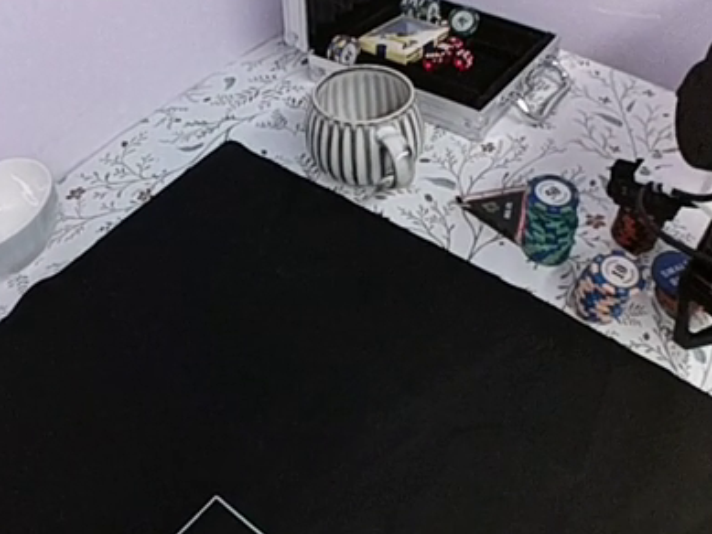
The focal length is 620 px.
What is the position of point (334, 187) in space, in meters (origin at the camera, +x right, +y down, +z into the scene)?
(-0.019, -0.068, 0.535)

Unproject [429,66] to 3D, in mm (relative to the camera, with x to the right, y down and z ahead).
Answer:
(79, -213, 641)

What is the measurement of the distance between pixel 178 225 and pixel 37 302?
13.4 centimetres

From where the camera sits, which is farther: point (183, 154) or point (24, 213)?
point (183, 154)

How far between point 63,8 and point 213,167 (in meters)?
0.206

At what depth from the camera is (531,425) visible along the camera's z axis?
0.376m

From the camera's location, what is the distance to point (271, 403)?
0.395 m

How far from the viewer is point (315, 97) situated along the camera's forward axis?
1.640 ft

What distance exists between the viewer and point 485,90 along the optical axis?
61.5 centimetres

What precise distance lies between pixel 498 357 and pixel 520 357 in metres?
0.015

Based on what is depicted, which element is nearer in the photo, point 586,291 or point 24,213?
point 586,291

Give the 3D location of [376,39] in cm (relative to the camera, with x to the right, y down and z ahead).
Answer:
(2.4, -24.8, 65.1)

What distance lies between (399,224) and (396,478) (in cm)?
21.6

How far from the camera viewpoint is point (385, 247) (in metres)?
0.483

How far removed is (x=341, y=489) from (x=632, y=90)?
529mm

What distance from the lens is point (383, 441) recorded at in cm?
37.5

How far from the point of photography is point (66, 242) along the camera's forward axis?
50.5cm

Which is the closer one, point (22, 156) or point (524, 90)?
point (22, 156)

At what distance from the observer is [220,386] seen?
1.325ft

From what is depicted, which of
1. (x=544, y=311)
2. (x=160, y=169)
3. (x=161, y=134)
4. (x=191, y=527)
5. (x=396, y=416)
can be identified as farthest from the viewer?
(x=161, y=134)

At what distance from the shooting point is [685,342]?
39.2cm

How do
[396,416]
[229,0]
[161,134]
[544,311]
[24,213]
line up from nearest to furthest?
[396,416] → [544,311] → [24,213] → [161,134] → [229,0]

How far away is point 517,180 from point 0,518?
0.483 meters
